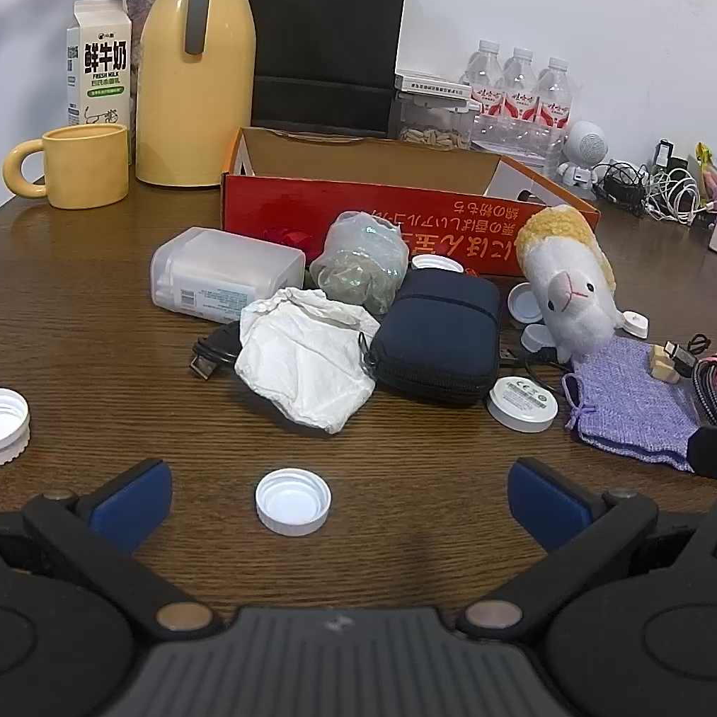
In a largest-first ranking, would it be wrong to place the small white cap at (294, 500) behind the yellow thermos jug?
No
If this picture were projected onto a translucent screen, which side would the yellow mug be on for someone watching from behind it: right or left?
Right
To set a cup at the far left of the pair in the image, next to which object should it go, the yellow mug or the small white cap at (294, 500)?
The yellow mug
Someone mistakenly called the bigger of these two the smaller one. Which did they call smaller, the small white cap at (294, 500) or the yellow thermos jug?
The yellow thermos jug
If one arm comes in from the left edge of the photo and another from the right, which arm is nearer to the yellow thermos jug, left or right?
Left
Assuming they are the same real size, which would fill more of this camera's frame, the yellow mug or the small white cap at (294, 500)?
The small white cap
